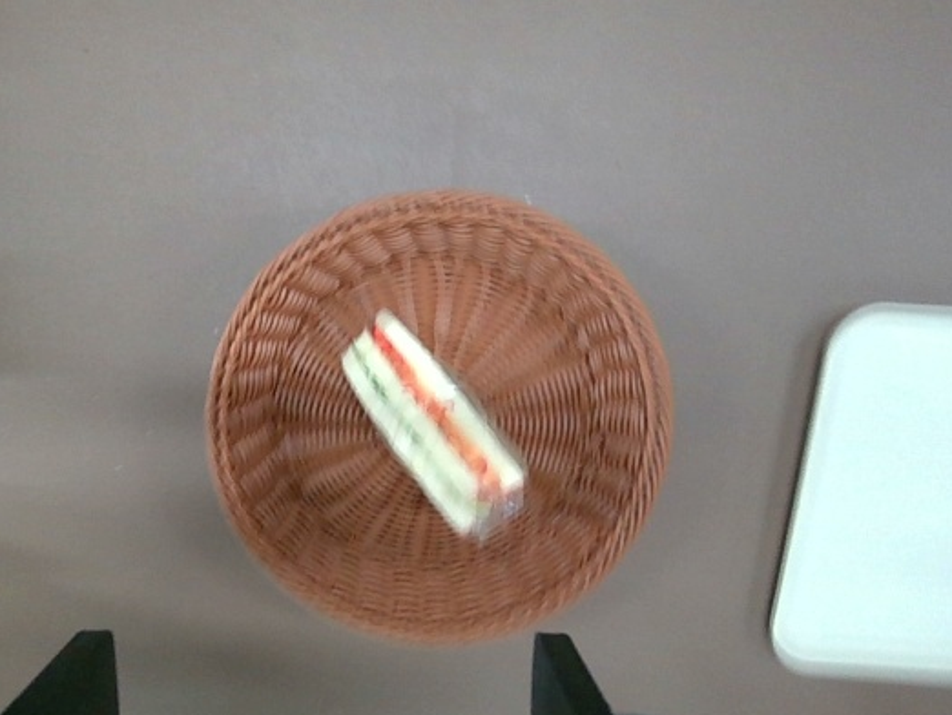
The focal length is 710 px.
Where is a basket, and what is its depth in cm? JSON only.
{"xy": [287, 498], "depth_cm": 49.1}
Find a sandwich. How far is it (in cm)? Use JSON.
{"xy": [431, 424], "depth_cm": 40.2}
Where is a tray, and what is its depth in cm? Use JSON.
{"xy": [889, 498], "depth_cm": 49.7}
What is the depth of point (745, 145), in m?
0.45
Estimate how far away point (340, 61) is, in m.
0.45
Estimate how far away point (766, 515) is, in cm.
50.5
